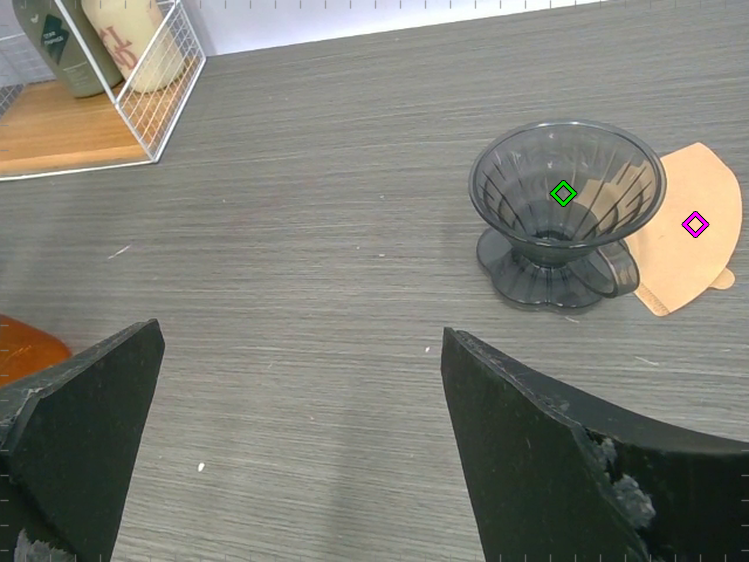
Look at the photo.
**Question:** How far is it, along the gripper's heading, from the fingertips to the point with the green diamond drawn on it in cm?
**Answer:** 18.5

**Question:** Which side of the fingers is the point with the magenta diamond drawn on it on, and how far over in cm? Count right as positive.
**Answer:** 27.0

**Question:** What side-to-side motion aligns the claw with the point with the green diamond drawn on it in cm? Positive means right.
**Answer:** 17.7

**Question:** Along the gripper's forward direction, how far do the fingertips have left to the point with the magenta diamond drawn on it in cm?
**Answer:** 17.0

